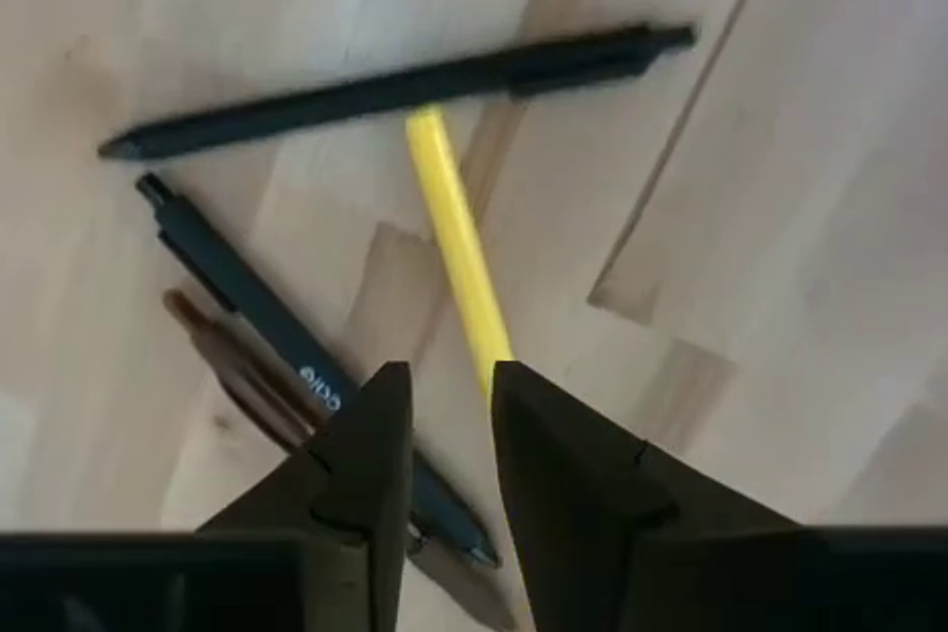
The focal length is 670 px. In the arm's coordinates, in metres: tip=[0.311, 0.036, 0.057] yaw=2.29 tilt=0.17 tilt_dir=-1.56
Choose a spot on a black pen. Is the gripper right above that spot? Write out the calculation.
Black pen: at (535, 70)
Spot straight below the gripper: (474, 304)
Offset right in the picture: about 0.012 m
Offset up in the picture: about 0.055 m
Picture right, in the arm's axes = (cos(yaw), sin(yaw)) = (cos(2.29), sin(2.29)) = (-0.659, 0.752)
Picture up, in the arm's axes = (-sin(yaw), cos(yaw)) = (-0.752, -0.659)
Move = offset right * picture right + offset up * picture up = 0.012 * (-0.659, 0.752) + 0.055 * (-0.752, -0.659) = (-0.049, -0.027) m
New position = tip + move = (0.311, 0.036) + (-0.049, -0.027) = (0.262, 0.009) m
Length of the move = sqrt((-0.049)^2 + (-0.027)^2) = 0.056 m
Lined up (within 0.02 m)? 0.056 >= 0.02, so no
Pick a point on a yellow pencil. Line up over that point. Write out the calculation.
Yellow pencil: at (427, 127)
Spot straight below the gripper: (474, 304)
Offset right in the picture: about -0.012 m
Offset up in the picture: about 0.042 m
Picture right, in the arm's axes = (cos(yaw), sin(yaw)) = (cos(2.29), sin(2.29)) = (-0.659, 0.752)
Picture up, in the arm's axes = (-sin(yaw), cos(yaw)) = (-0.752, -0.659)
Move = offset right * picture right + offset up * picture up = -0.012 * (-0.659, 0.752) + 0.042 * (-0.752, -0.659) = (-0.024, -0.037) m
New position = tip + move = (0.311, 0.036) + (-0.024, -0.037) = (0.287, -0.001) m
Length of the move = sqrt((-0.024)^2 + (-0.037)^2) = 0.044 m
Lined up before the move (within 0.02 m)? 0.044 >= 0.02, so no
